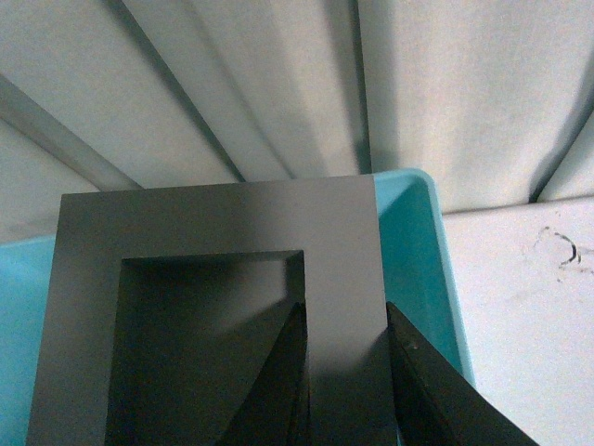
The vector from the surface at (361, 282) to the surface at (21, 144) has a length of 238 mm.
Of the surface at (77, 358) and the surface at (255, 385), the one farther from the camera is the surface at (77, 358).
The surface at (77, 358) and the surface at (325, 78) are 143 mm apart.
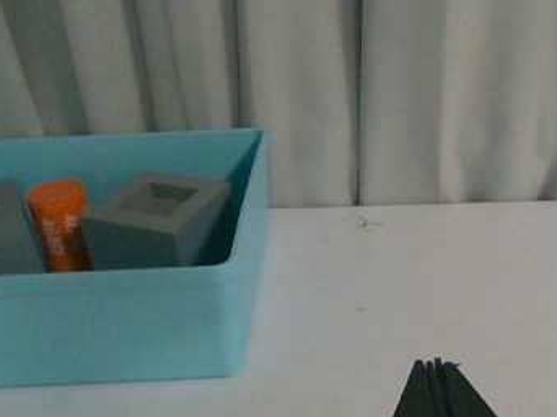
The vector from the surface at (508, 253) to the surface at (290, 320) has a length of 217 mm.
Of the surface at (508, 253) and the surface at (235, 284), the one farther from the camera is the surface at (508, 253).
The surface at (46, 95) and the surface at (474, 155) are 431 mm apart.
